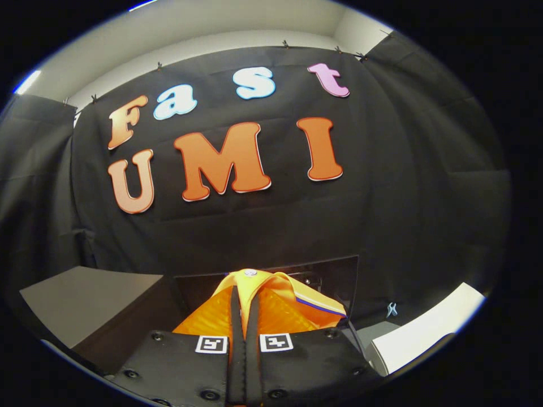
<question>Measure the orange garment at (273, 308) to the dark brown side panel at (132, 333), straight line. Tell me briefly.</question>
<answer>They're about 34.4 centimetres apart.</answer>
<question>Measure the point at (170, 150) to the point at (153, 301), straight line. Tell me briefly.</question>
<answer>They're about 71.0 centimetres apart.</answer>
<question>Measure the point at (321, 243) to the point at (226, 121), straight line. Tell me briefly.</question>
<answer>They're about 73.3 centimetres apart.</answer>
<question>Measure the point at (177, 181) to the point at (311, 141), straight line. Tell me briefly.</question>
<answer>They're about 61.4 centimetres apart.</answer>
